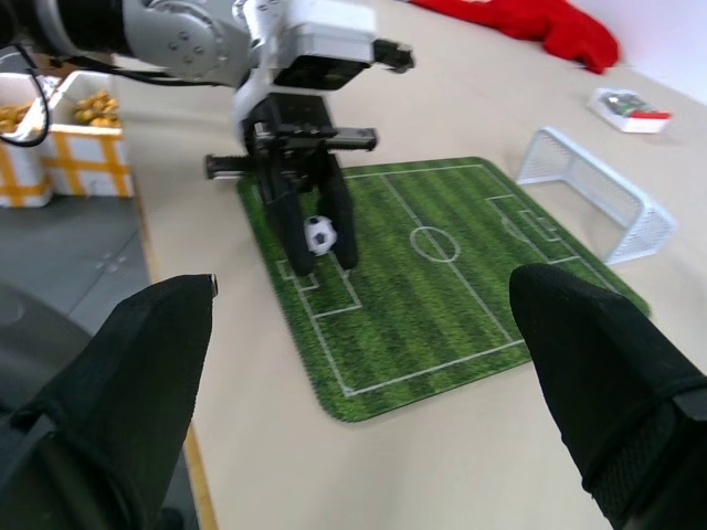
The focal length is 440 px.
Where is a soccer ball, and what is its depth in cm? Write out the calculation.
Location: (320, 234)
Edges: (311, 216), (327, 250)
Apparent span = sqrt((327 - 311)^2 + (250 - 216)^2) = 38 px
Actual span ≈ 2.2 cm
Depth = focal length * actual span / apparent span = 440 * 2.2 / 38 = 25.5 cm
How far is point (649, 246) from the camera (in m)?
0.323
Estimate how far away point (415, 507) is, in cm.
17.5
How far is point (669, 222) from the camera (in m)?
0.304
